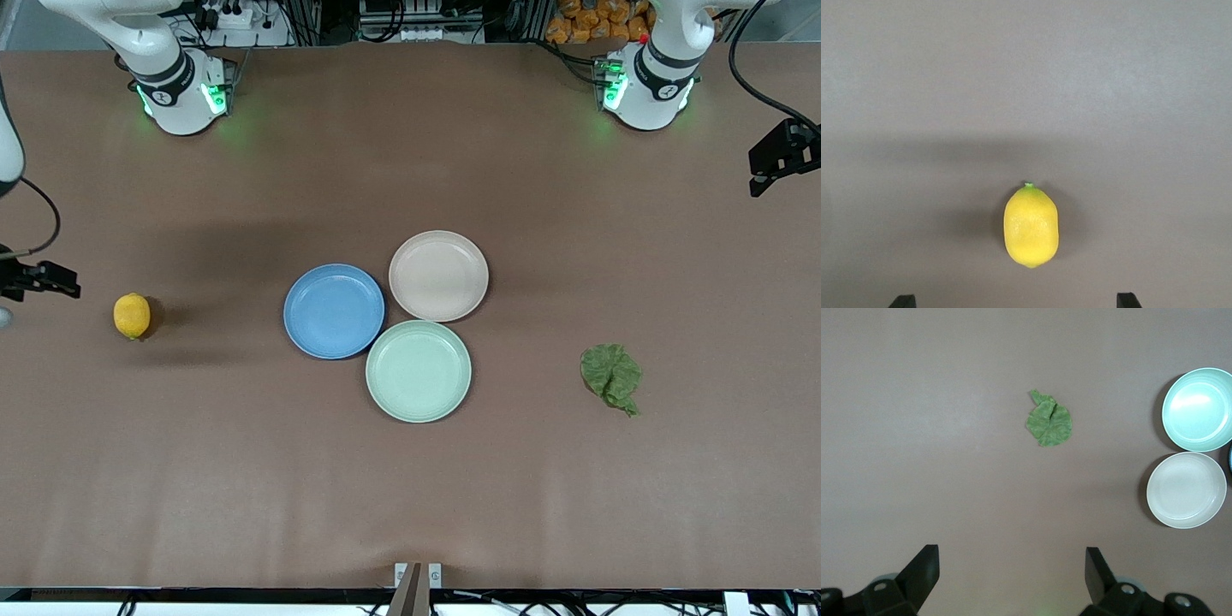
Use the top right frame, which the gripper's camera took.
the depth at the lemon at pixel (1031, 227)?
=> It's about 34.1 cm away.
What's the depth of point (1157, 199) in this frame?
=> The camera is 38.2 cm from point (1157, 199).
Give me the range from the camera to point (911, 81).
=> Roughly 39.2 cm from the viewpoint.
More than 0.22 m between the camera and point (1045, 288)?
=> yes
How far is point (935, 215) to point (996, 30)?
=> I'd say 22.4 cm.
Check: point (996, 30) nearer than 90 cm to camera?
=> yes
